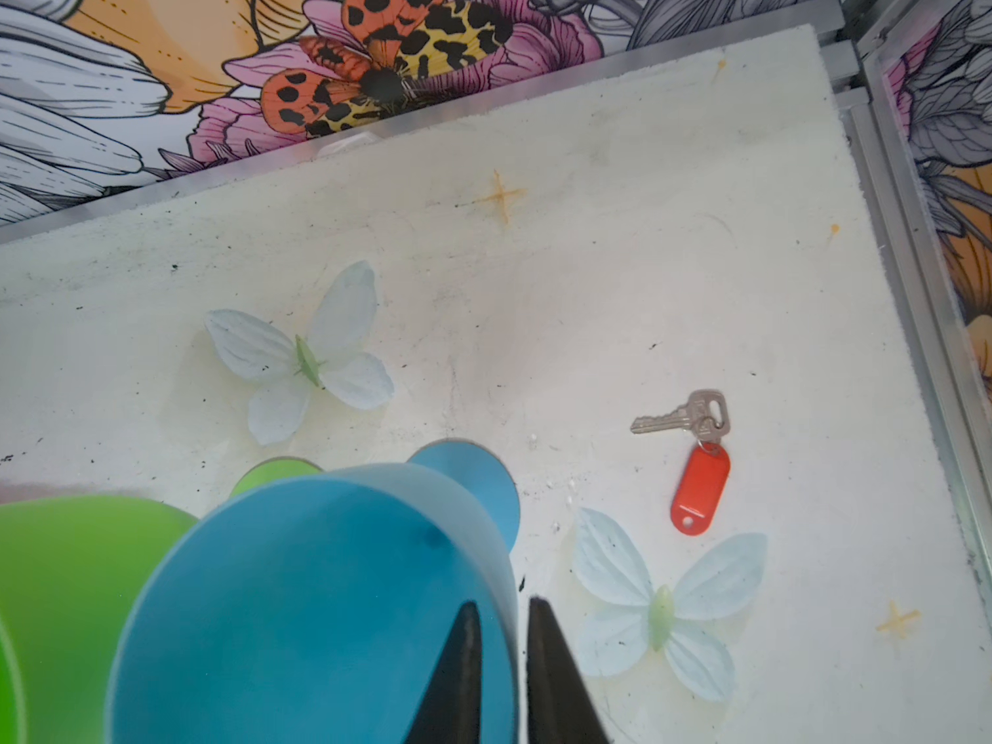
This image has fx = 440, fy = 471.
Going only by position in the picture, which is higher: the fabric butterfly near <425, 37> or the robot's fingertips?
the fabric butterfly near <425, 37>

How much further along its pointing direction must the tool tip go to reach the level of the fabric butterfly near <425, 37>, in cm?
23.0 cm

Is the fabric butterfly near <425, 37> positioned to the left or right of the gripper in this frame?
left

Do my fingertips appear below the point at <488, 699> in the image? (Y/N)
N

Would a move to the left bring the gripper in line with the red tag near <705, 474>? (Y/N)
N

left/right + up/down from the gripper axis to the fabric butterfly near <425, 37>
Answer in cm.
left 4.6 cm, up 13.2 cm

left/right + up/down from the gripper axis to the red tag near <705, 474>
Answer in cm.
right 10.9 cm, down 6.8 cm

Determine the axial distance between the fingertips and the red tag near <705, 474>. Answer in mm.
130 mm

